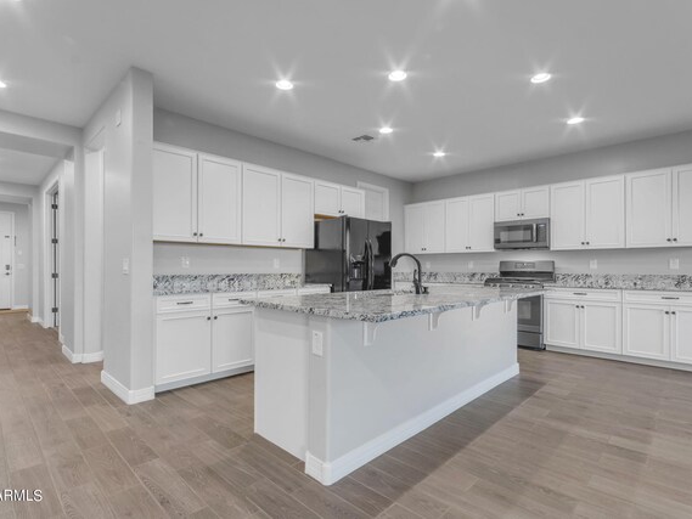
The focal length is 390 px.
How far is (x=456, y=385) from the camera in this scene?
303 cm

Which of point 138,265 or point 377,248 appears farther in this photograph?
point 377,248

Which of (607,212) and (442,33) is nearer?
(442,33)

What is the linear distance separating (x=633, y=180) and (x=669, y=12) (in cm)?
268

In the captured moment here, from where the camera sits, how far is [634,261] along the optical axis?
15.8 ft

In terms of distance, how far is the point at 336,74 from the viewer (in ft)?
10.4

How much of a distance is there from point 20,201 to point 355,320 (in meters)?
9.09

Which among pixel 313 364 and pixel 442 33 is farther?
pixel 442 33

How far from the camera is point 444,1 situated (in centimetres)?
228

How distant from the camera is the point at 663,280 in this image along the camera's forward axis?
460 centimetres

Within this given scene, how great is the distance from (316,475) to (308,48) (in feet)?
9.01

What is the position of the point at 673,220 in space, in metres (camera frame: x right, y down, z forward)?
(3.62, -0.43, 4.31)

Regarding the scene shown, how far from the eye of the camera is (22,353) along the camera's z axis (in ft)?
15.7

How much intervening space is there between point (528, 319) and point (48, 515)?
507 centimetres

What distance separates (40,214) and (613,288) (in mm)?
9176

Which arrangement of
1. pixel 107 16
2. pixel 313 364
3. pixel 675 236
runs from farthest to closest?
pixel 675 236 → pixel 107 16 → pixel 313 364

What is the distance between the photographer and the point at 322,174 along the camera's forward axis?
5522 millimetres

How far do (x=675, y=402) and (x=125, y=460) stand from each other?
4062 millimetres

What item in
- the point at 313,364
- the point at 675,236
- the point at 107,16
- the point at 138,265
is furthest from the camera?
the point at 675,236

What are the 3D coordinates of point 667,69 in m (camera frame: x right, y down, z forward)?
(2.51, -1.48, 3.04)

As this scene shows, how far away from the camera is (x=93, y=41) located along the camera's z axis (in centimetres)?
269

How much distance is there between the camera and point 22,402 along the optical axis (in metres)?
3.07

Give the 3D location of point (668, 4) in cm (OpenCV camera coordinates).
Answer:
(189, -150, 228)
